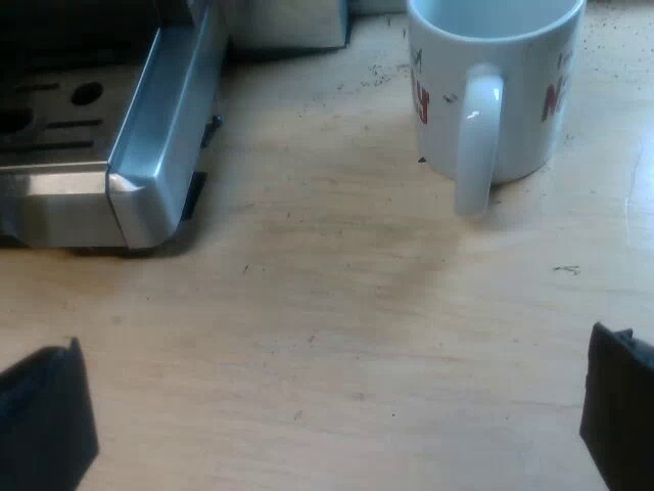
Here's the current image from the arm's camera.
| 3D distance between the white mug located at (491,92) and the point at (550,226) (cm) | 8.8 |
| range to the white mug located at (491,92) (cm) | 26.7 |
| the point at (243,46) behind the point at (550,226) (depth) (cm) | 10.5 |
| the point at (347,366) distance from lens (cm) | 29.6 |
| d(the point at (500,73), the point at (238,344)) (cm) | 17.7 |
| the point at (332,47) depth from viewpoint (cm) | 42.4 |
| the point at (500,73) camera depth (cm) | 27.6 |
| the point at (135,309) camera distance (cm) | 33.5 |
